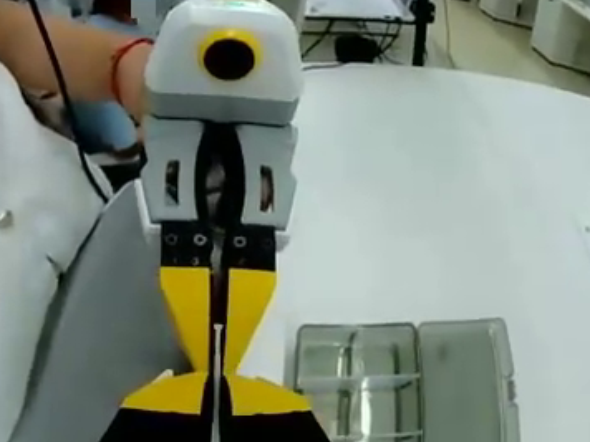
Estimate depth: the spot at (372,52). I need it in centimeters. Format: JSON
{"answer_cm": 187.9}
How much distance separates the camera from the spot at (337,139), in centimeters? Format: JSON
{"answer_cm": 56.6}
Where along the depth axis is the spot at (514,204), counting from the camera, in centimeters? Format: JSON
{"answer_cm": 47.8}
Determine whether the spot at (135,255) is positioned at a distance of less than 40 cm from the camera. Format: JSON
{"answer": true}
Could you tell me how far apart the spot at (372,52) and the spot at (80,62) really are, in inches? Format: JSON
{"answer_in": 77.8}
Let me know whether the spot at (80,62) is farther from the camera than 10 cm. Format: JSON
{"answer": true}
